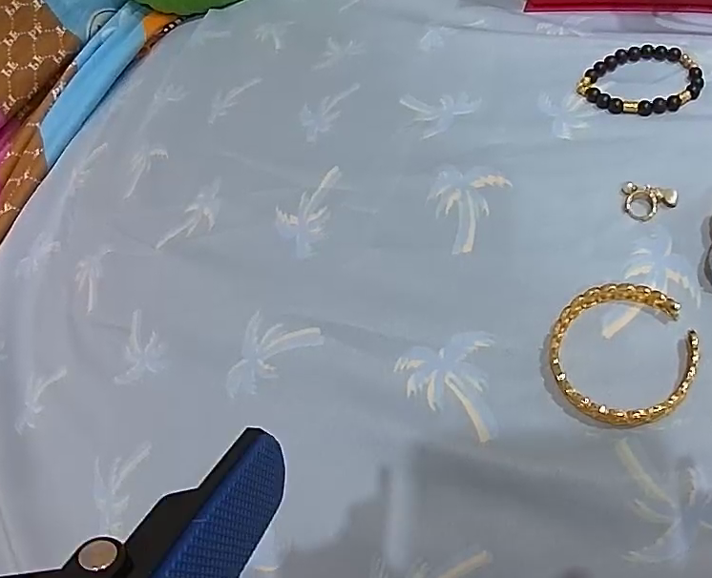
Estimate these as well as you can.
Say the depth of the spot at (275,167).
The camera is 35.4 centimeters from the spot at (275,167).

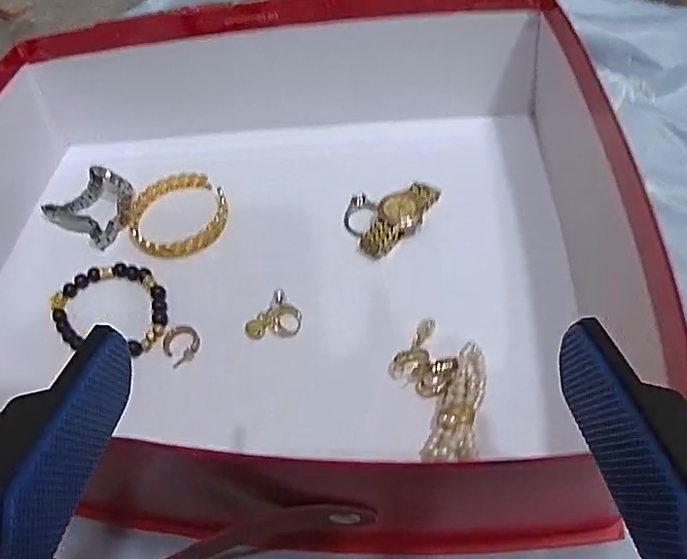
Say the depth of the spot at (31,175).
The camera is 34.7 centimeters from the spot at (31,175).

